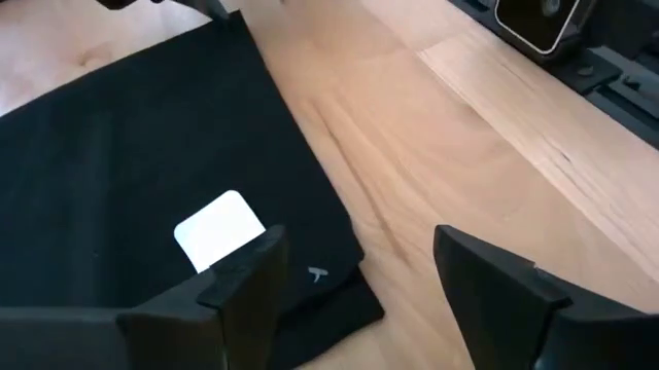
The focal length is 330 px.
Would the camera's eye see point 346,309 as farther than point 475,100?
No

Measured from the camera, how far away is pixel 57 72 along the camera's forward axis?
11.48 inches

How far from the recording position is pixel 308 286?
140 mm

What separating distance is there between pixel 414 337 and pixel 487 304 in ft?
0.192

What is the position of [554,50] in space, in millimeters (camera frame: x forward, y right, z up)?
(166, 112, 70)

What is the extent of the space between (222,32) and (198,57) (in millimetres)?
32

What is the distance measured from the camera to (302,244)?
152 millimetres

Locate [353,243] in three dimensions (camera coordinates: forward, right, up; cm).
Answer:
(14.9, 1.0, -2.4)

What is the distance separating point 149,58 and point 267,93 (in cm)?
12.7

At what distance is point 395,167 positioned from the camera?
170 mm

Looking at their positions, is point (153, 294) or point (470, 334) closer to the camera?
point (470, 334)

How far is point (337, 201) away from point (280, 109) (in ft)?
0.256

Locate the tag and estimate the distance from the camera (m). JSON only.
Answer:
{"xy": [218, 229], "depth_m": 0.165}

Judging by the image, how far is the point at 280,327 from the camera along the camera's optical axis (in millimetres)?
134

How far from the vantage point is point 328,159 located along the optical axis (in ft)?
0.593

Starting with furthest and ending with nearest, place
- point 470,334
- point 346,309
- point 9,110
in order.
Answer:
1. point 9,110
2. point 346,309
3. point 470,334

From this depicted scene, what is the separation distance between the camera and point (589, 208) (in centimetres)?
14.1

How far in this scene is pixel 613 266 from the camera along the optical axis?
12.7 centimetres
